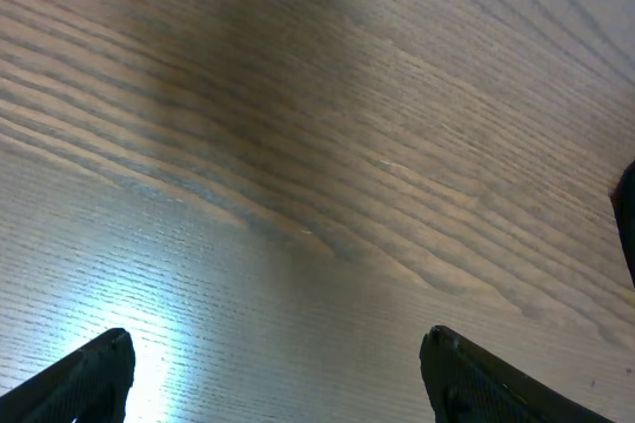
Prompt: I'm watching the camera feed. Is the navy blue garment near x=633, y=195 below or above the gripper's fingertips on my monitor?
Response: Above

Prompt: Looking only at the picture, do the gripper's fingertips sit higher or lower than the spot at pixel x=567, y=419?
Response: Higher

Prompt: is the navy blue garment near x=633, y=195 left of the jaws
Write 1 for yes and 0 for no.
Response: 0

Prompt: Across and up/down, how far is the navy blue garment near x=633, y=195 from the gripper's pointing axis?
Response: Right: 28.0 centimetres and down: 4.8 centimetres

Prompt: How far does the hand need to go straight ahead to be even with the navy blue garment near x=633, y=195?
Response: About 20.4 centimetres

